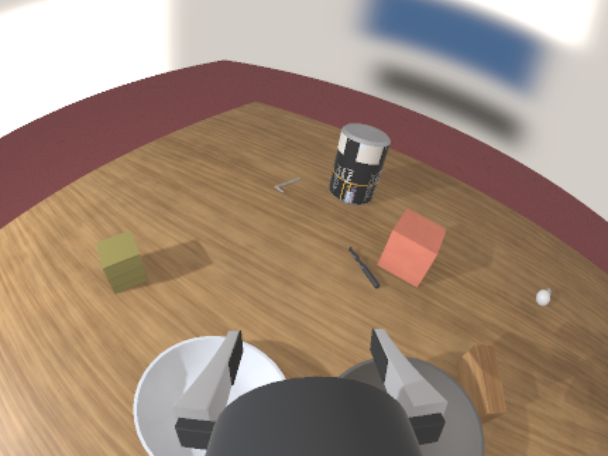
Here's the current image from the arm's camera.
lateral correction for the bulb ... right
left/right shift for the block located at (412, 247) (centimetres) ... right: 12.8
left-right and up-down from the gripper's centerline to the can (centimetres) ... right: 8.2 / up: 10.1
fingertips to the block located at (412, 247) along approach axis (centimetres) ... 18.9
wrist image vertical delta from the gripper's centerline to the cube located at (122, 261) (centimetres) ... up: 0.3
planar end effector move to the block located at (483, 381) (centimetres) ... right: 17.2 / down: 9.2
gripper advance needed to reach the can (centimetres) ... 29.3
